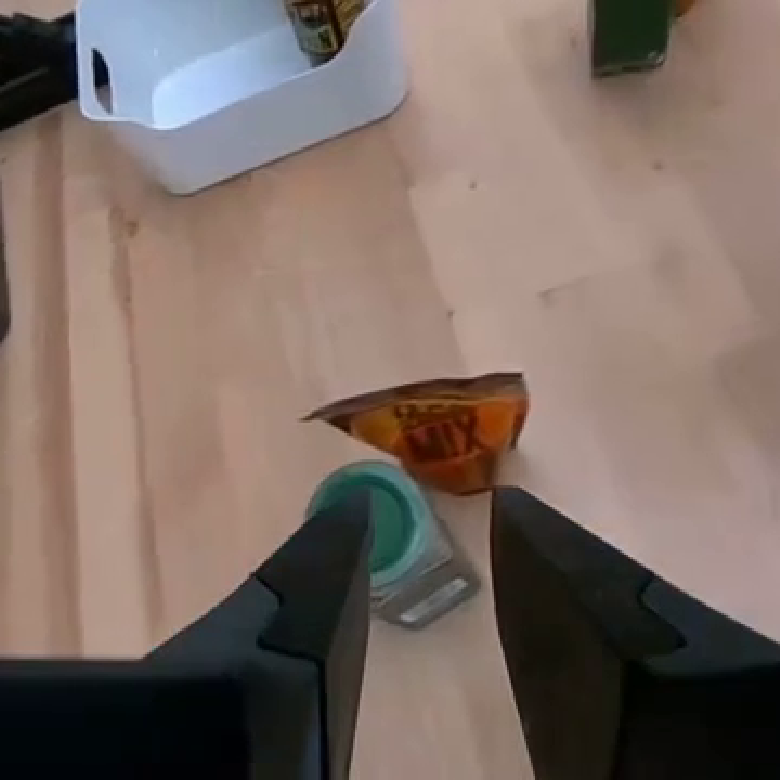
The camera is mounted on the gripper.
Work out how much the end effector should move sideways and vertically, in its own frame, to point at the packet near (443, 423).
Right: 0.9 inches, down: 2.4 inches.
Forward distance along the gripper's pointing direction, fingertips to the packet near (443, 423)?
Approx. 7.0 inches.
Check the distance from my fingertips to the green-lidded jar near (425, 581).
Approx. 6.0 inches.
